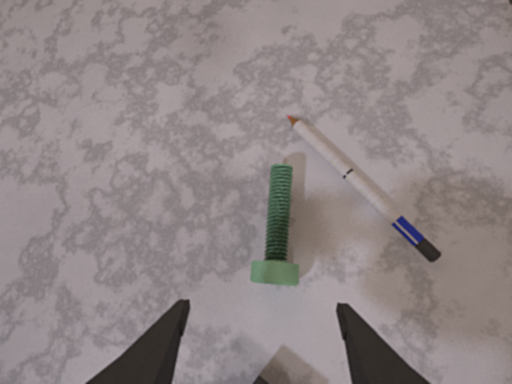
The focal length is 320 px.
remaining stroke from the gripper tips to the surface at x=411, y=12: 19.6 cm.
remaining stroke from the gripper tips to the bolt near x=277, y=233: 7.0 cm.
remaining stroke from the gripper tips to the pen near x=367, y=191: 9.2 cm.
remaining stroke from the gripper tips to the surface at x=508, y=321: 3.4 cm.
